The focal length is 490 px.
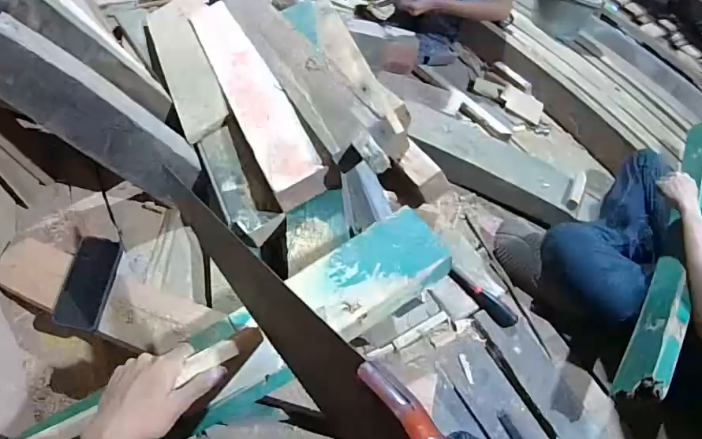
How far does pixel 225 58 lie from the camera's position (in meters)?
1.030

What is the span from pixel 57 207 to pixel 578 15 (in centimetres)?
198.0

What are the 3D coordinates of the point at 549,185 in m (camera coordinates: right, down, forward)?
(0.474, -0.075, 1.090)

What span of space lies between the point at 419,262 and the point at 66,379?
1.971 ft

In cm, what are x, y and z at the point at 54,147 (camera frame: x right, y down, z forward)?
(-61.7, -14.2, 86.8)

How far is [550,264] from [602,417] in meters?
0.332

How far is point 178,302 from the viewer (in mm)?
694

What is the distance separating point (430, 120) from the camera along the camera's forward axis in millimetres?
1186

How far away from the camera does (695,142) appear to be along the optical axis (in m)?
1.107

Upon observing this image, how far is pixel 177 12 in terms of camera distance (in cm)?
125.3

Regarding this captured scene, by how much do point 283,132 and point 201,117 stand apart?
219 millimetres

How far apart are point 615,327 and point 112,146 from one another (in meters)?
1.031

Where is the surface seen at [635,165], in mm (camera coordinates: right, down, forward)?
(736, -126, 1090)

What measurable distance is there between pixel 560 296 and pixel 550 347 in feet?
0.344

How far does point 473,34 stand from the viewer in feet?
5.156

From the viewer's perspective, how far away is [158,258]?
0.868m

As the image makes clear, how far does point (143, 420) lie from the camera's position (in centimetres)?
39.4

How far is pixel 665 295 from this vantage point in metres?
0.793
